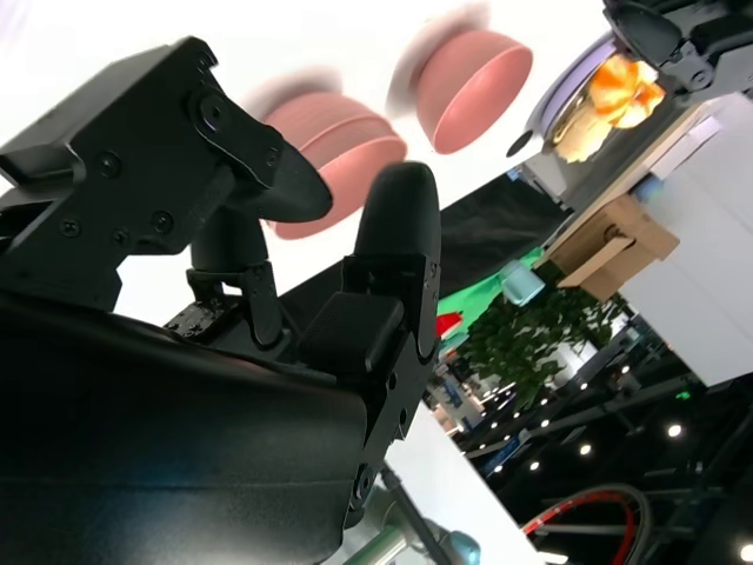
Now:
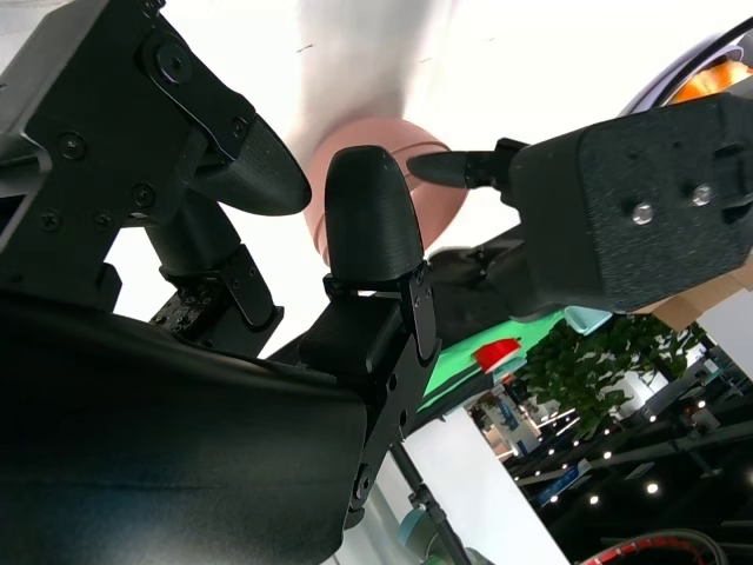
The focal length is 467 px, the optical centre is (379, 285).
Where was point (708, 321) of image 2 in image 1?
[629, 291]
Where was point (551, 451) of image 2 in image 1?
[493, 424]
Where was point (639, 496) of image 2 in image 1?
[574, 458]
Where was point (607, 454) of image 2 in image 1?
[545, 423]
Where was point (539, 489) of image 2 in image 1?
[485, 460]
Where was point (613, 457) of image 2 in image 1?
[550, 424]
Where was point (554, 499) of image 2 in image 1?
[499, 469]
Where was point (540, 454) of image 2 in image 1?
[484, 428]
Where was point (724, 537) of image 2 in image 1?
[647, 486]
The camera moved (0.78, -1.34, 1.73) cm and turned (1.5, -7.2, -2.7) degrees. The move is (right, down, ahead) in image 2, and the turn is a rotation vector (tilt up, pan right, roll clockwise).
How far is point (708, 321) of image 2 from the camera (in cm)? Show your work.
In image 1: (629, 291)
Lens distortion: small
With the camera's turn undone = (629, 291) rotated by (-1.5, 7.2, 2.7) degrees = (710, 318)
Disparity in y = 318 - 321 = -3 px, too small to triangulate
Depth by eye ~ 216.7 cm
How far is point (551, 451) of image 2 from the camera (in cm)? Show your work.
In image 1: (493, 424)
Lens distortion: small
With the camera's turn undone = (493, 424) rotated by (-1.5, 7.2, 2.7) degrees = (551, 450)
Disparity in y = 450 - 451 = -1 px, too small to triangulate
Depth by eye ~ 563.1 cm
